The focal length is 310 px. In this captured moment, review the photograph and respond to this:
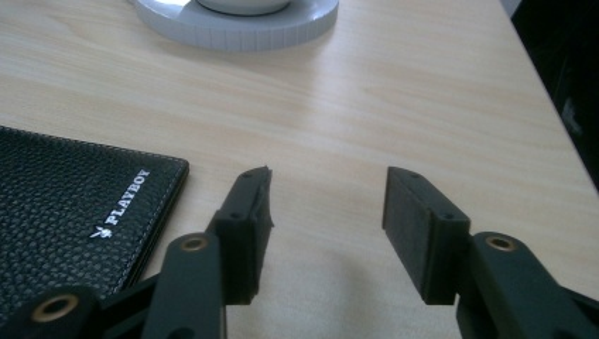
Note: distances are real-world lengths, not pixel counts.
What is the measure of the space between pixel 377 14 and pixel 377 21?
0.01 meters

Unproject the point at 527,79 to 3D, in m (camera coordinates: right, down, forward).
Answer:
(0.154, -0.060, 0.206)

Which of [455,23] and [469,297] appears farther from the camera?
[455,23]

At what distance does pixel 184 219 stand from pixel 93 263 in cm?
3.4

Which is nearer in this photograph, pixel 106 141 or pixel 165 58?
pixel 106 141

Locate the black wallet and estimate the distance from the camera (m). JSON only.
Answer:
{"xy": [72, 212], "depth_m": 0.112}

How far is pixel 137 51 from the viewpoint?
0.20 meters

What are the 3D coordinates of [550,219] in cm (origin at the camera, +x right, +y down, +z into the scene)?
(11.2, 2.3, 13.6)

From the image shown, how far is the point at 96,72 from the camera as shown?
0.19m

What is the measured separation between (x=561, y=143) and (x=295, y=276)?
0.537 feet

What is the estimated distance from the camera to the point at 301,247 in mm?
121

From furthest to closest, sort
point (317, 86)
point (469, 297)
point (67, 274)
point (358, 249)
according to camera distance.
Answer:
point (317, 86) > point (358, 249) > point (67, 274) > point (469, 297)

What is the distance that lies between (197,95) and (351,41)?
0.12m

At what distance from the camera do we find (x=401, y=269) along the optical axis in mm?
118

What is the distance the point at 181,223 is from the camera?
12.4cm

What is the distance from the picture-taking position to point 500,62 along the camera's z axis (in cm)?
22.0

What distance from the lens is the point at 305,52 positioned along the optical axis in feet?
0.70

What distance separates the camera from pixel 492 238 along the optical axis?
0.07 m
